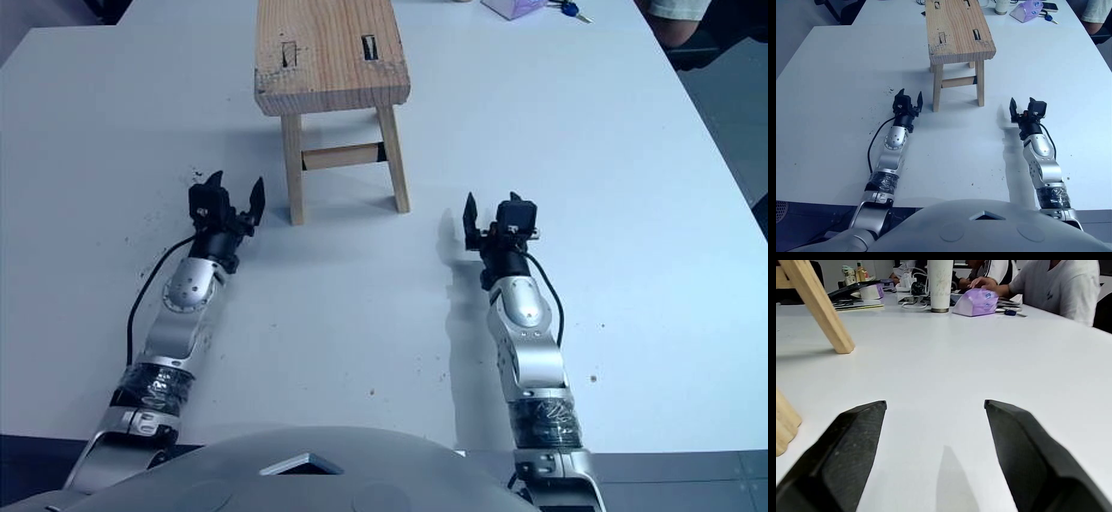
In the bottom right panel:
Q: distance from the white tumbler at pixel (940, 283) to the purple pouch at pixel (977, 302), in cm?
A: About 12.7 cm
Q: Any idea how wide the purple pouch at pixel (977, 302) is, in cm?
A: About 7.8 cm
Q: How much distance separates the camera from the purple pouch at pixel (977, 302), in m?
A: About 0.476 m
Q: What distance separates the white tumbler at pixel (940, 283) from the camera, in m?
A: About 0.488 m
